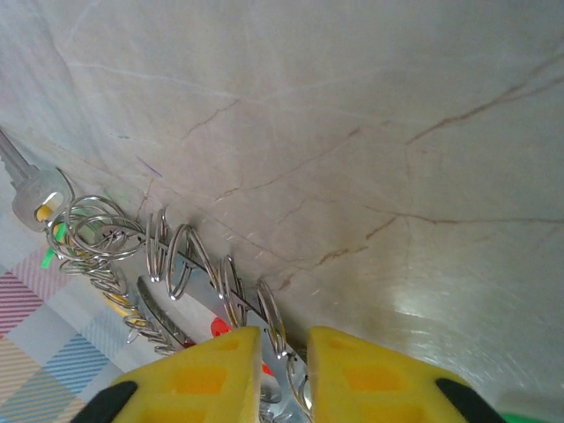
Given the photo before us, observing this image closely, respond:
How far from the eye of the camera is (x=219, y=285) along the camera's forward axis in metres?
0.113

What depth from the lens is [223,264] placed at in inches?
4.31

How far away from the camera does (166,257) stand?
0.121 m

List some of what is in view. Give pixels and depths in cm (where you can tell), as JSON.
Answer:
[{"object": "silver key", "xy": [35, 189], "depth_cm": 14.6}, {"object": "keyring", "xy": [189, 264]}]

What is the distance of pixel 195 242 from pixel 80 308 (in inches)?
14.49

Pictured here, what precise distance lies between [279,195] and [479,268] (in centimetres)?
4.1

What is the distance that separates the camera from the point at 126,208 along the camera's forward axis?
0.419 feet

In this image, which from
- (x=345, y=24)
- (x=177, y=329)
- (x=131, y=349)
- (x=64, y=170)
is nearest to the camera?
(x=345, y=24)

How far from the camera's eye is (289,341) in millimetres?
124

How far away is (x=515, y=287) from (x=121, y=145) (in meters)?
0.101

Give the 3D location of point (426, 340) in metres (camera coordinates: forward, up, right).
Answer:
(0.081, -0.030, 0.035)

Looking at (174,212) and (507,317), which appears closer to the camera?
(507,317)

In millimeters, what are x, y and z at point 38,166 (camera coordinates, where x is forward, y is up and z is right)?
(153, 20, -107)

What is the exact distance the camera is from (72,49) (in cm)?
8.4

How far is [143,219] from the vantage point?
0.126 m

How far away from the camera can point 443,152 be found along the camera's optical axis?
0.051m

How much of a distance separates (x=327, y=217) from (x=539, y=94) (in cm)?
4.1

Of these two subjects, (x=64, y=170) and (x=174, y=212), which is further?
(x=64, y=170)
